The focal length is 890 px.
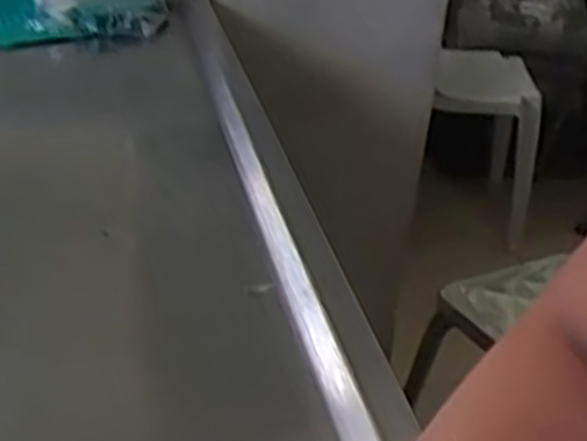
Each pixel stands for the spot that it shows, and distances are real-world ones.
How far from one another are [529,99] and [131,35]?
155.3 centimetres

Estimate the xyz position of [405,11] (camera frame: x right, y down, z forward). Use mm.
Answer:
(139, -262, 1133)

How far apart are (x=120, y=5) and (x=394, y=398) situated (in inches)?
23.12

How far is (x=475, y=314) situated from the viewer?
131.6 cm

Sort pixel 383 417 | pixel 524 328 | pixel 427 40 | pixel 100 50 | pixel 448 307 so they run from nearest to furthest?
pixel 524 328 → pixel 383 417 → pixel 100 50 → pixel 427 40 → pixel 448 307

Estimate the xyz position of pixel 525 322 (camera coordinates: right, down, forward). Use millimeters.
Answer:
(77, 34, 297)

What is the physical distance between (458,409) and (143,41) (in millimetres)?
679

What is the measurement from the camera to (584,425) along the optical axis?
0.873 ft

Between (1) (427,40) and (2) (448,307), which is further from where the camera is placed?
(2) (448,307)

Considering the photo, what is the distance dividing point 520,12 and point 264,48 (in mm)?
1719

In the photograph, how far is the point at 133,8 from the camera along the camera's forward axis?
0.90 metres

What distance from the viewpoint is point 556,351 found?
27.9 centimetres

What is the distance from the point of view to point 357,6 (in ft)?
3.60

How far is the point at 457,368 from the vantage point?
1.26m

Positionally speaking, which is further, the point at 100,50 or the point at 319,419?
the point at 100,50

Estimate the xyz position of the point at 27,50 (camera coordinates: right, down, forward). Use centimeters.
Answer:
(-26.9, -17.1, 89.0)

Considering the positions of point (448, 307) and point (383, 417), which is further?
point (448, 307)

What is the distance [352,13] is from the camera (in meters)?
1.10

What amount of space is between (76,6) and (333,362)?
561 millimetres

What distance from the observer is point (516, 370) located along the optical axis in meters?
0.28

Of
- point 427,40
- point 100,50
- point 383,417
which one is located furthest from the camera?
point 427,40

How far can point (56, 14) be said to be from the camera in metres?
0.89

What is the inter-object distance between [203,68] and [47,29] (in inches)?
6.67
